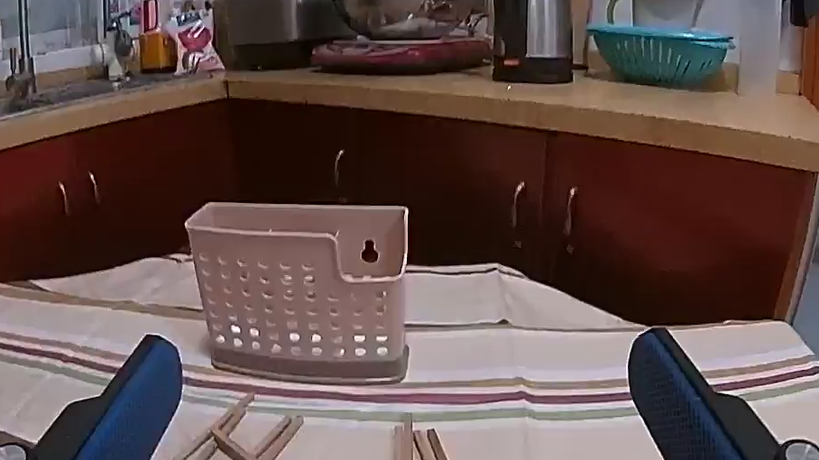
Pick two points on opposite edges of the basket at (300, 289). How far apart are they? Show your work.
Actual size ≈ 15.8 cm
Opposite edges: (294, 379), (298, 205)
Apparent size = √((298 - 294)² + (379 - 205)²) = 174 px
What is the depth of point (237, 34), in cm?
126.1
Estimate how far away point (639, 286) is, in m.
0.742
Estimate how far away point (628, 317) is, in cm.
76.4
